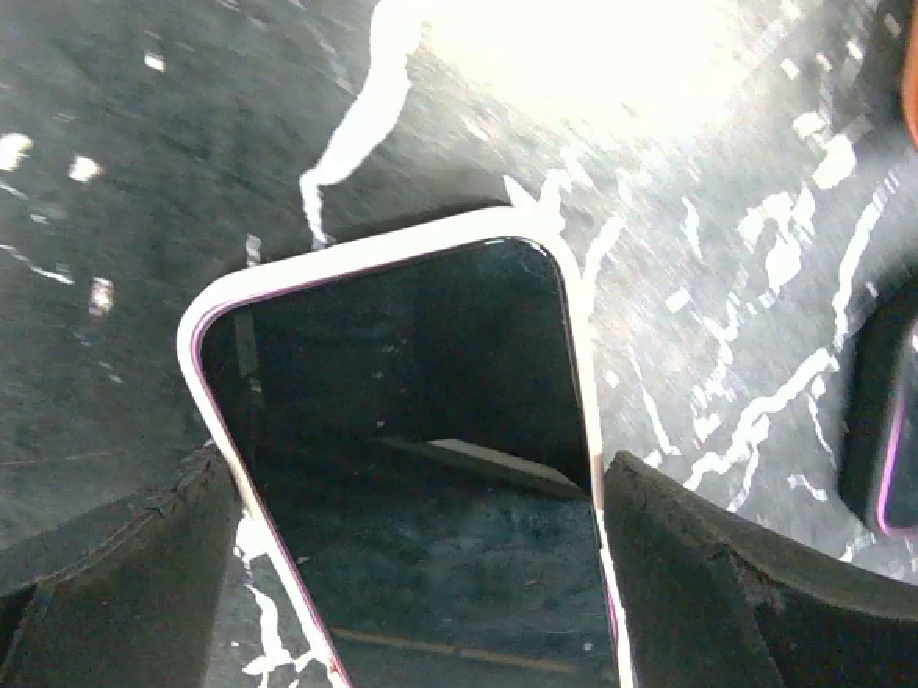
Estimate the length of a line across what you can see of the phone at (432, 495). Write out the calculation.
Real size ≈ 7.5 cm
Edges: (268, 535), (600, 455)
Apparent size = √((600 - 268)² + (535 - 455)²) = 342 px
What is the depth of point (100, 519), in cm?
9.9
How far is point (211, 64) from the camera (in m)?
0.112
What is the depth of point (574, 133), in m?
0.125
